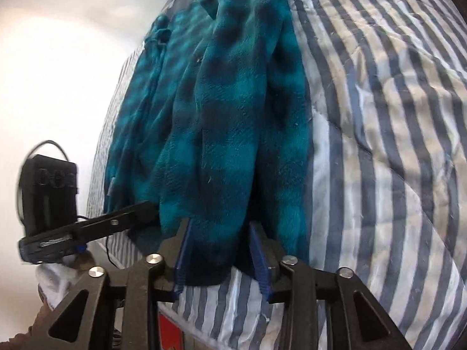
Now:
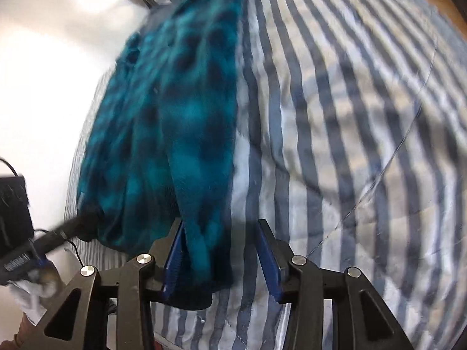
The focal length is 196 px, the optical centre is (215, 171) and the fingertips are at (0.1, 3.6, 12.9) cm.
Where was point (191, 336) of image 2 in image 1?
[250, 336]
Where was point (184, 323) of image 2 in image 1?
[242, 323]
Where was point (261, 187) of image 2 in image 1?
[345, 168]
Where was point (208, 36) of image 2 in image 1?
[256, 8]
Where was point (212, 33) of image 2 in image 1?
[259, 6]
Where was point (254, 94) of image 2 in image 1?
[325, 70]
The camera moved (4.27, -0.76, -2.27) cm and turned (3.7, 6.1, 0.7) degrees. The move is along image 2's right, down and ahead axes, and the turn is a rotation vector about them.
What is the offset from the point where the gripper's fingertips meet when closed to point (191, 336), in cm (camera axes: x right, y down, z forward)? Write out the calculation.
Same point in image 1: (250, 336)
Lens distortion: too large to triangulate
Depth by eye ≈ 13.6 cm
Right of the camera ≈ -2.3 cm
Down from the camera ≈ 15.7 cm
Offset = (right, down, depth) - fingertips = (-2.3, 15.7, 13.6) - (0.1, 3.6, 12.9) = (-2.4, 12.1, 0.7) cm
Would the fingertips close on that exact spot? no
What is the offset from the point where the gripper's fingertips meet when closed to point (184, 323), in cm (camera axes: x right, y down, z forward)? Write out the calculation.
Same point in image 1: (242, 323)
Lens distortion: too large to triangulate
Depth by eye ≈ 14.7 cm
Right of the camera ≈ -3.1 cm
Down from the camera ≈ 15.0 cm
Offset = (right, down, depth) - fingertips = (-3.1, 15.0, 14.7) - (0.1, 3.6, 12.9) = (-3.2, 11.4, 1.8) cm
Would the fingertips close on that exact spot? no
